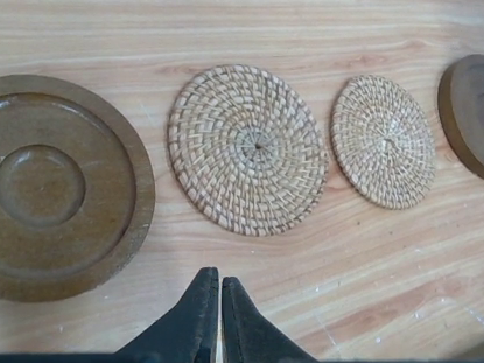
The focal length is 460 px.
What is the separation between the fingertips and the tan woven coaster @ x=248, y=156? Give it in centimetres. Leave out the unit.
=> 13.6
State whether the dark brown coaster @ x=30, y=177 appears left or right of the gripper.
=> left
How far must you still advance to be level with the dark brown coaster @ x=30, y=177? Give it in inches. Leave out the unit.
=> 2.8
